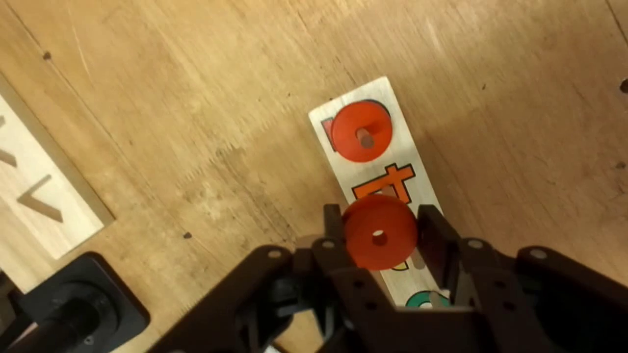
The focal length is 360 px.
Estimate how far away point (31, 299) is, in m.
0.280
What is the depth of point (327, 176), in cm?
24.6
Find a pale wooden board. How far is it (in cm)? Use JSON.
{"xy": [51, 201], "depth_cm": 25.6}
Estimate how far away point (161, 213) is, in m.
0.264
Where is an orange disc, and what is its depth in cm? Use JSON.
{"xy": [363, 115], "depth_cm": 22.8}
